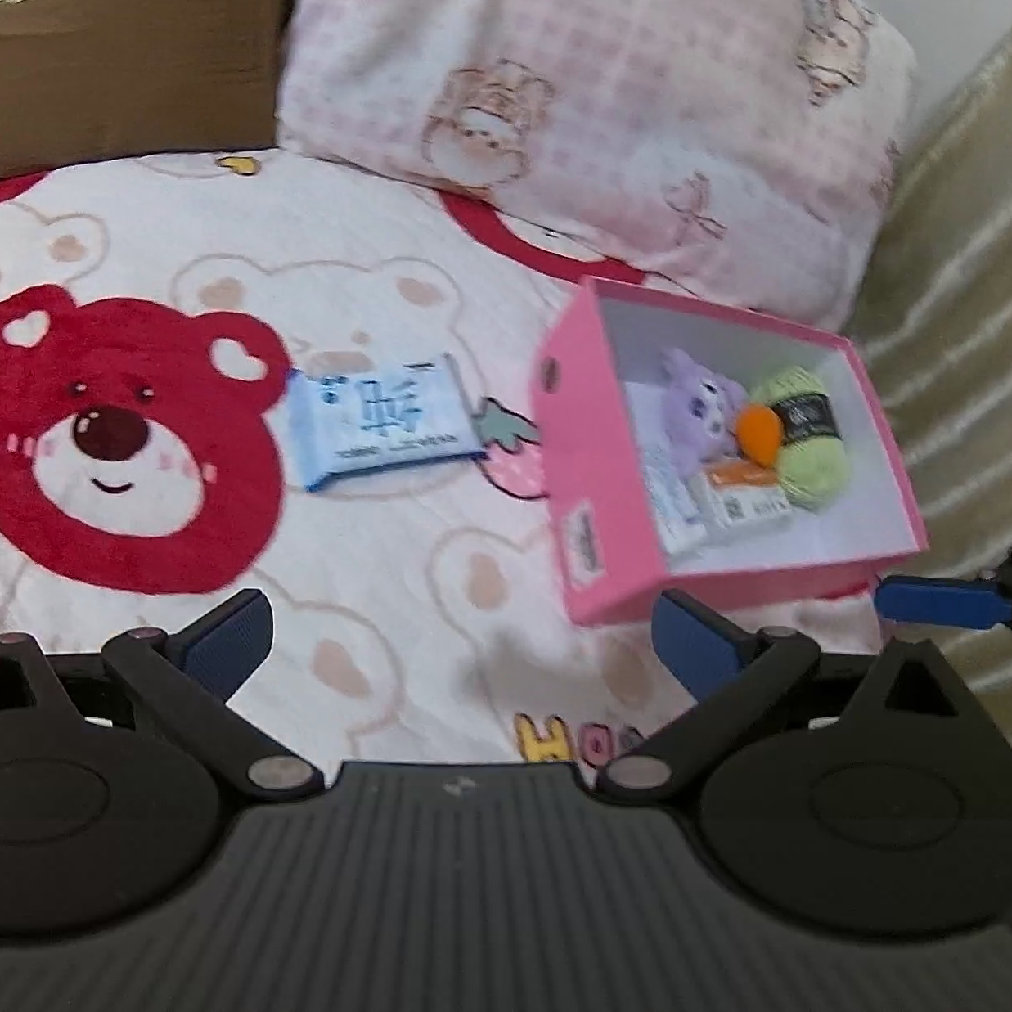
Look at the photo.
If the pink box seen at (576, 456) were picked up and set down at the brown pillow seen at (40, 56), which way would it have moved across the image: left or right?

left

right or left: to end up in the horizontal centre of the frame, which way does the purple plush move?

left

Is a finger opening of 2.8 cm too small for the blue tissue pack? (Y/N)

Y

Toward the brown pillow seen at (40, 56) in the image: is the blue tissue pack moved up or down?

up

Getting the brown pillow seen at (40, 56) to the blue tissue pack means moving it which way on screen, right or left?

right

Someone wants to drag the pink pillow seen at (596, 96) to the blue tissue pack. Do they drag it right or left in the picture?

left

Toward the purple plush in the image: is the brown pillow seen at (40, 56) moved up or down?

down

